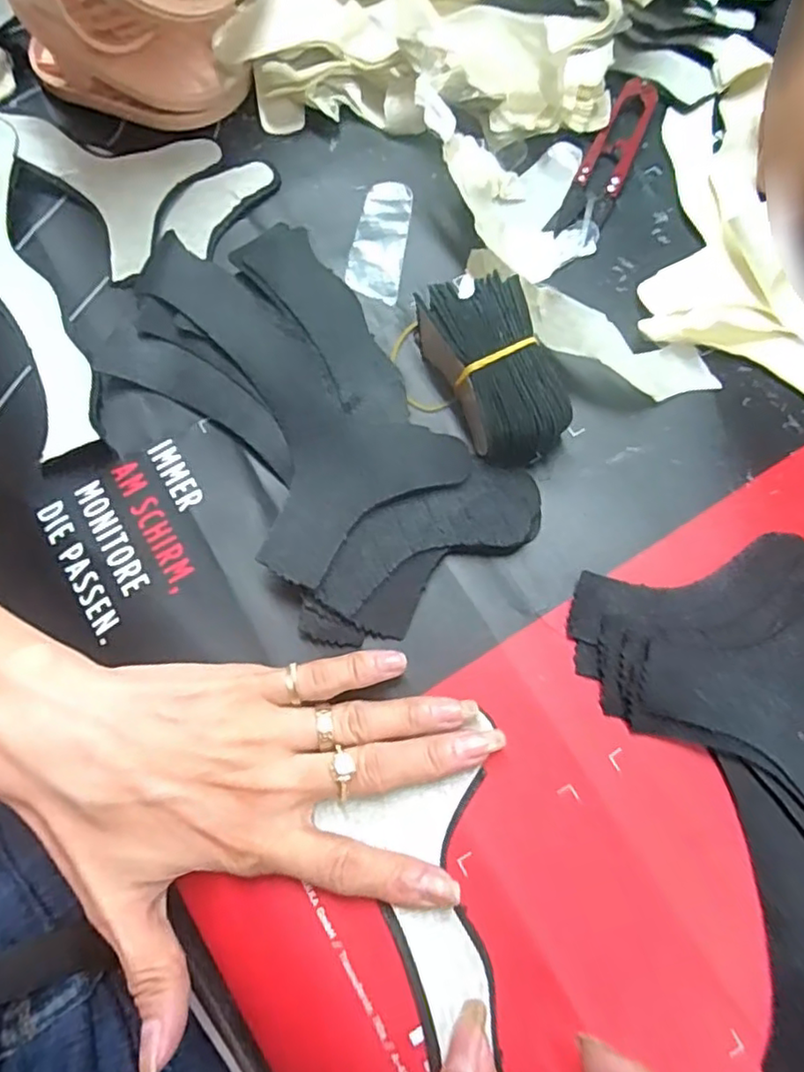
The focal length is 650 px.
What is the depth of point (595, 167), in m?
0.321
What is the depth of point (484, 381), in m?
0.268
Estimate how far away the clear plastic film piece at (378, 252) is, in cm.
32.6
